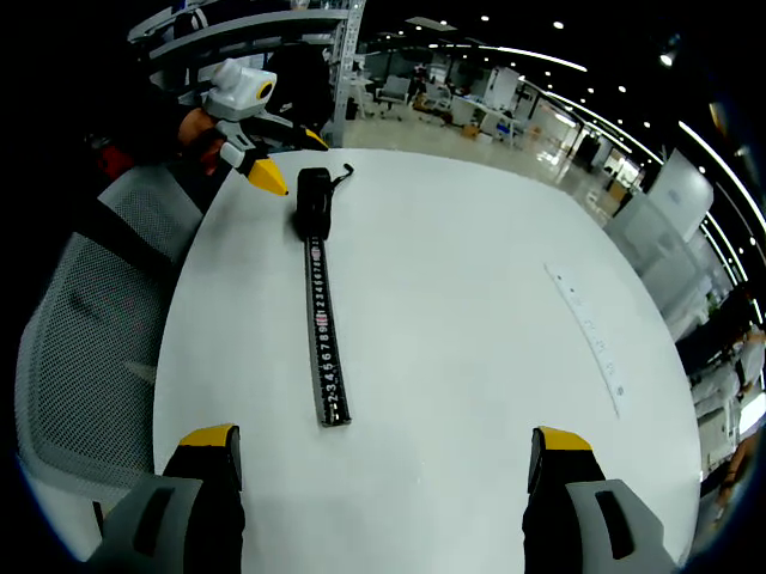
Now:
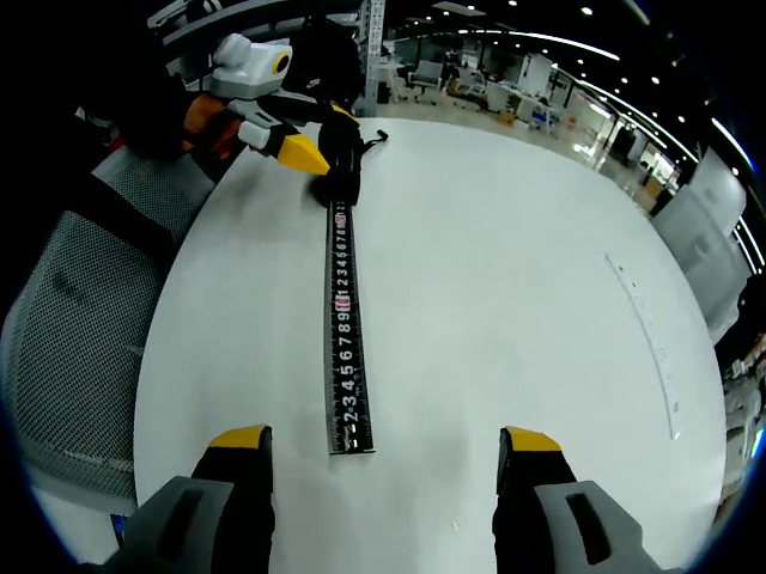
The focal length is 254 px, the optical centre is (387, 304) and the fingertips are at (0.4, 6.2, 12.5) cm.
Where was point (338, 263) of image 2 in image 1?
[316, 289]
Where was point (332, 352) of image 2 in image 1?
[317, 359]
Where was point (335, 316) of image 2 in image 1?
[317, 329]
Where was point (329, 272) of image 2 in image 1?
[310, 296]
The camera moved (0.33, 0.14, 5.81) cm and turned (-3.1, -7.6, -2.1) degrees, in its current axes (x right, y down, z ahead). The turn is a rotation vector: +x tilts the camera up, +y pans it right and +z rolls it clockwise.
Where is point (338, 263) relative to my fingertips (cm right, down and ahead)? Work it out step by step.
Same point in image 1: (316, 289)
Lens distortion: small
Corrected for the turn = (316, 289) rotated by (3.1, 7.6, 2.1) degrees = (352, 274)
Parallax in x = 352 - 338 = 14 px
Pixels from centre = 352 - 387 = -35 px
Depth = (focal length * move right - pixels from centre * move ahead) / parallax = (254 * 0.33 - (-35) * 5.81) / 14 = (83.82 - (-203.35)) / 14 = 287.17 / 14 = 20.5 cm
Right of the camera: about -4.1 cm
Down from the camera: about -3.4 cm
From the fingertips = (right, down, depth) - fingertips = (-4.1, -3.4, 20.5) - (0.4, 6.2, 12.5) = (-4.5, -9.6, 8.0) cm
Between the fingers? no
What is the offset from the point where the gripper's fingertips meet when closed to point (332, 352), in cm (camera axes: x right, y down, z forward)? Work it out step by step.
Same point in image 1: (317, 359)
Lens distortion: too large to triangulate
Depth by eye: about 15.9 cm
Right of the camera: about -3.6 cm
Down from the camera: about 3.1 cm
From the fingertips = (right, down, depth) - fingertips = (-3.6, 3.1, 15.9) - (0.4, 6.2, 12.5) = (-4.0, -3.1, 3.4) cm
Between the fingers? no
